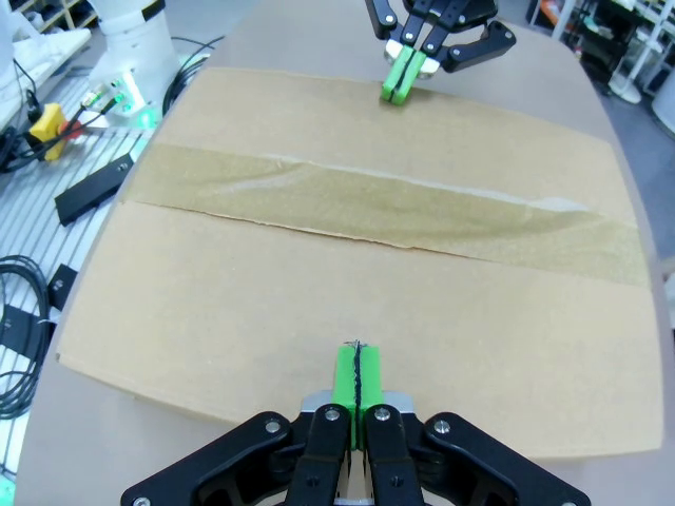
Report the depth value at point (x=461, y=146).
I'd say 0.223 m.
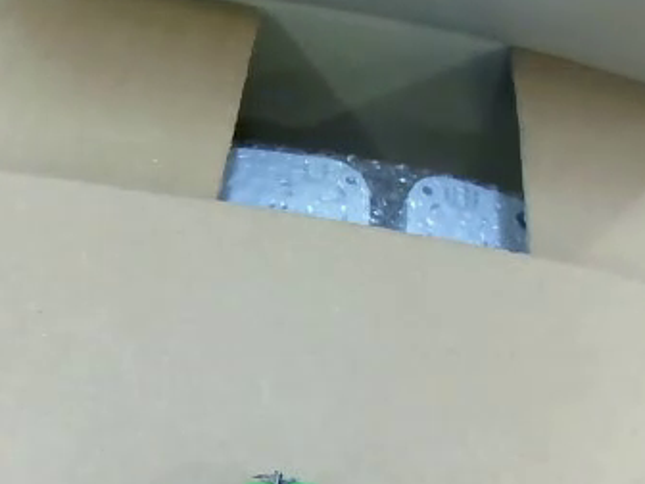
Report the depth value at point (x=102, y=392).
I'd say 0.166 m.
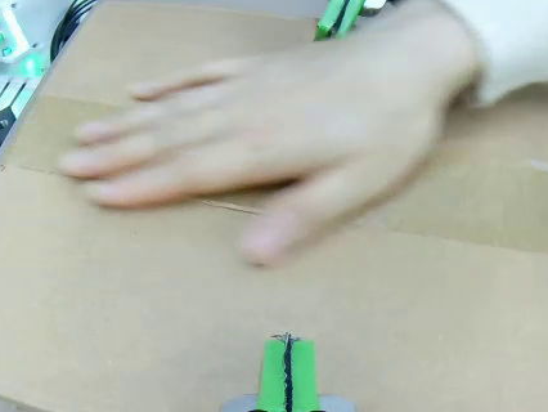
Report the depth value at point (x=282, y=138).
I'd say 0.194 m.
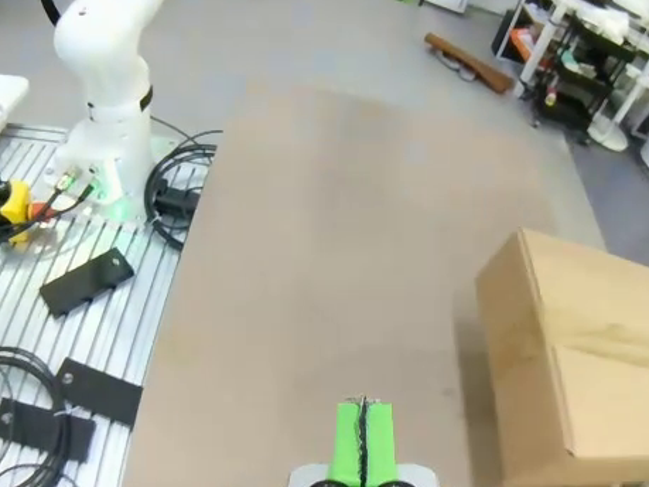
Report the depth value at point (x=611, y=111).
I'd say 2.855 m.
